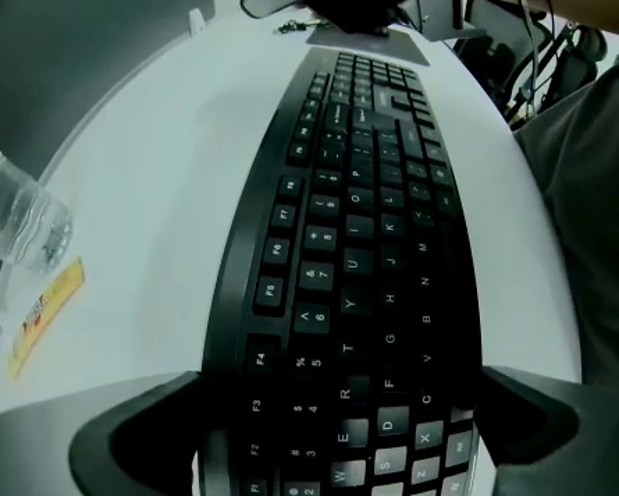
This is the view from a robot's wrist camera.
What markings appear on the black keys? White letters, numbers and symbols
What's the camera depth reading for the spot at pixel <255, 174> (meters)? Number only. 0.130
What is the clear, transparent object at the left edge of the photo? A plastic bottle
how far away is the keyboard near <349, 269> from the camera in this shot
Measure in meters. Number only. 0.107
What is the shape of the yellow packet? Long, narrow strip
